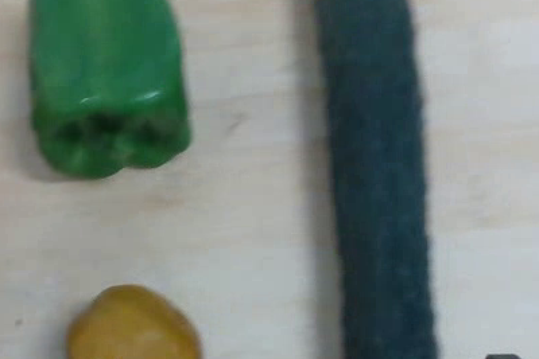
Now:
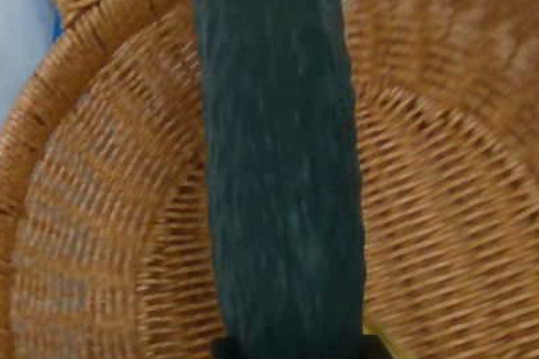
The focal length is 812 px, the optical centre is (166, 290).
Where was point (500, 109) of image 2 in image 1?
out of view
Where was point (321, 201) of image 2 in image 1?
out of view
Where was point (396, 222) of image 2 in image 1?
out of view
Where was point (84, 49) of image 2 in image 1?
out of view
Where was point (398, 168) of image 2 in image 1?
out of view
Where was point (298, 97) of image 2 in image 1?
out of view
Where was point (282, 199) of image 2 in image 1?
out of view
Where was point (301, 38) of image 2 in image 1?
out of view
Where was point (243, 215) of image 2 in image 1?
out of view
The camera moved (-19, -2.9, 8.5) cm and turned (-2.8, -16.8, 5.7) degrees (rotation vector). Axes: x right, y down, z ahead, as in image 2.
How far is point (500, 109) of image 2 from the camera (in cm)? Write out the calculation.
Match in image 1: out of view, so can't triangulate
Depth by eye ≈ 29.7 cm
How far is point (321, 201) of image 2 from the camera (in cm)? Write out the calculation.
Match in image 1: out of view, so can't triangulate
Depth by eye ≈ 17.5 cm
